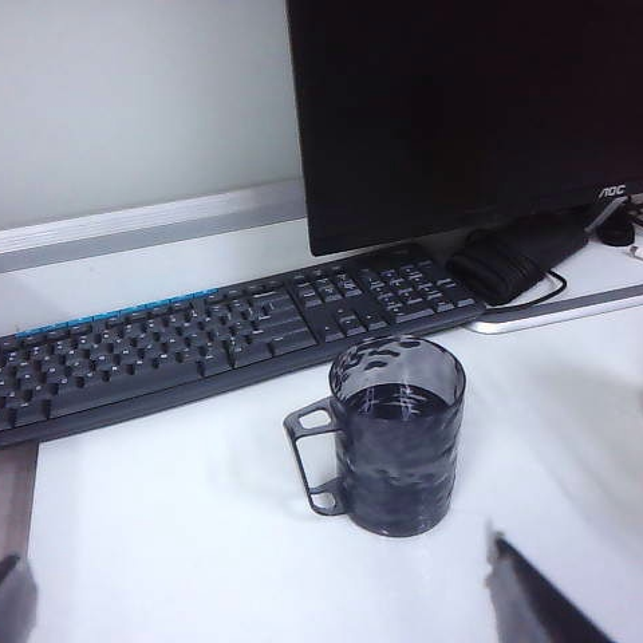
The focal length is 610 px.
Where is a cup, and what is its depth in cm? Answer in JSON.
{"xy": [391, 407], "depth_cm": 39.6}
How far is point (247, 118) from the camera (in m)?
0.53
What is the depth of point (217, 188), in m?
0.56
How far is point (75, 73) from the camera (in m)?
0.48
